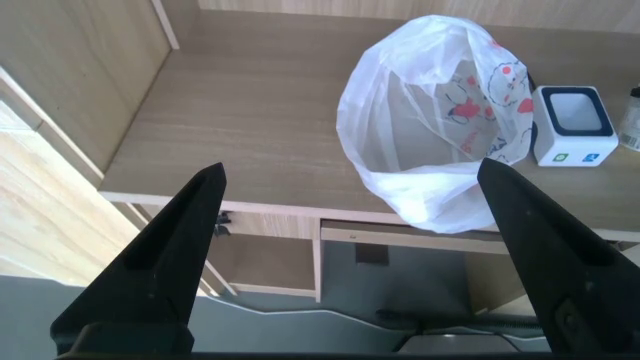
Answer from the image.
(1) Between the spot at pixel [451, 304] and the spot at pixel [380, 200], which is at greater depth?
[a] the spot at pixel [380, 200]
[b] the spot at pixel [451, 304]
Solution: [b] the spot at pixel [451, 304]
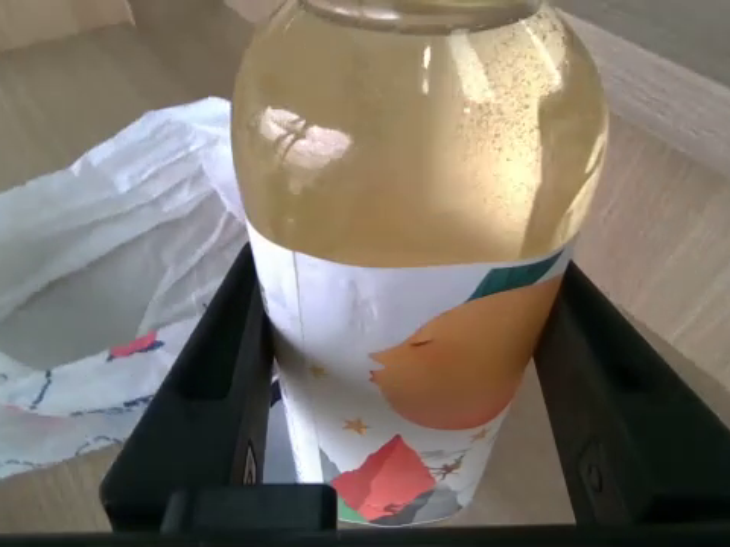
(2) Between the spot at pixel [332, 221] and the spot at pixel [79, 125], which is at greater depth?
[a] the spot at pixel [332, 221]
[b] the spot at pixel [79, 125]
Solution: [b] the spot at pixel [79, 125]
